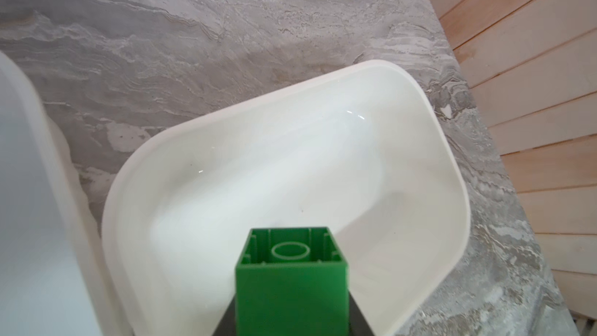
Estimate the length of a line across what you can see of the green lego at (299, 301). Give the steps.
True span ≈ 3.1 cm
Edge pixels: (236, 301), (348, 301)
Span in pixels = 348 − 236 = 112 px
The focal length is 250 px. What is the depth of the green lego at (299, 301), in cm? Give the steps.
Distance = focal length × true span ÷ span in pixels = 250 × 3.1 ÷ 112 = 6.9 cm
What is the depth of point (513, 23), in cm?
34.4
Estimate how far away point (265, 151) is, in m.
0.211
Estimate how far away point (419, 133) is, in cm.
21.9
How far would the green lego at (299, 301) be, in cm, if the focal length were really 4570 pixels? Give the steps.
Distance = focal length × true span ÷ span in pixels = 4570 × 3.1 ÷ 112 = 126.5 cm
